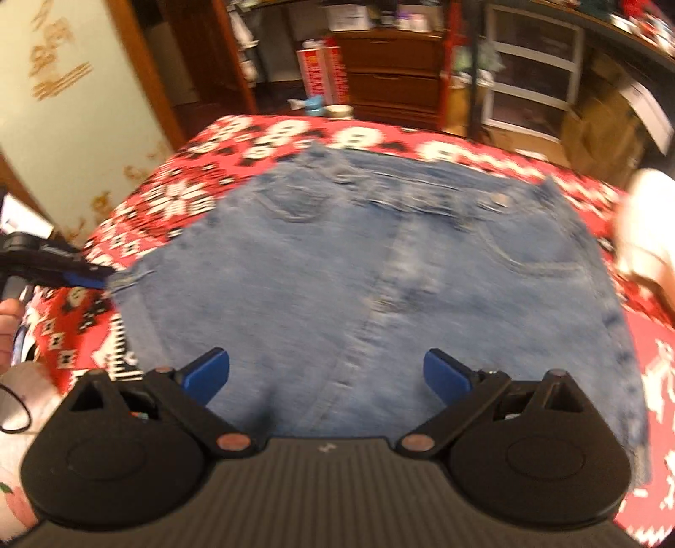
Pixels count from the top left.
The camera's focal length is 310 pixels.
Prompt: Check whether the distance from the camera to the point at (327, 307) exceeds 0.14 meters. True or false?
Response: true

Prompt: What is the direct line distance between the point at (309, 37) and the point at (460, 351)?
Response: Somewhere around 200.9 centimeters.

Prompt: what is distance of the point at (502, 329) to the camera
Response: 21.2 centimeters, roughly.

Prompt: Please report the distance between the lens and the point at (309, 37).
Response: Looks like 151.8 centimeters.

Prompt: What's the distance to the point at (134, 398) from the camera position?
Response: 7.2 centimeters or so.

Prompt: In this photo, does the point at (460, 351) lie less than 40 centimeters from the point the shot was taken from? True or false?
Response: true

